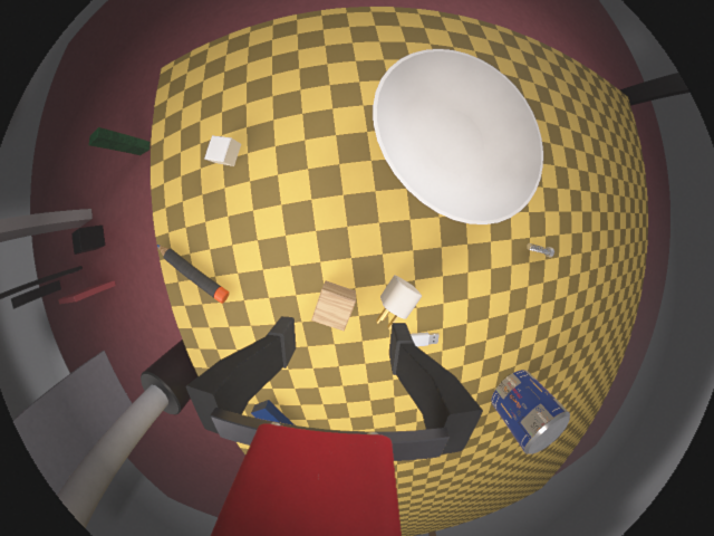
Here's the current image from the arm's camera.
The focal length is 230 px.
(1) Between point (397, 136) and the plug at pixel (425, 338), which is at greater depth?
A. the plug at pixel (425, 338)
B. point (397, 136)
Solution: A
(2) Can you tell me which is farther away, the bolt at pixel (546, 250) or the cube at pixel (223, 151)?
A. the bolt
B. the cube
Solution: A
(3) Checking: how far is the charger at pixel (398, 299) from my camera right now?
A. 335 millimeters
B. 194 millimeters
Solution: B
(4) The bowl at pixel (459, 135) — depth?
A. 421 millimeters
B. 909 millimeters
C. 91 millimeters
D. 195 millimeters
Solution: D
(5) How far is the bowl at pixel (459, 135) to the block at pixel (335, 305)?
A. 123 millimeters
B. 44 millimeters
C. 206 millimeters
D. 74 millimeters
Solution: C
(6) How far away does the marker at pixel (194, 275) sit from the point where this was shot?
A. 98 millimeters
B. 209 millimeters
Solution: B
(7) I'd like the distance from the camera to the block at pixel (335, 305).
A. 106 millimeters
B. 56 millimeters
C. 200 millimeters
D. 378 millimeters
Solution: C
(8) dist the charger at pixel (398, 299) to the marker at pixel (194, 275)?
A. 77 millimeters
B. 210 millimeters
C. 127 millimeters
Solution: B
